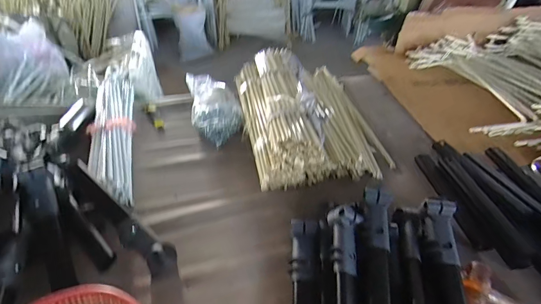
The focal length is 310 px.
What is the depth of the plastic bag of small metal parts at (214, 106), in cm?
113.7
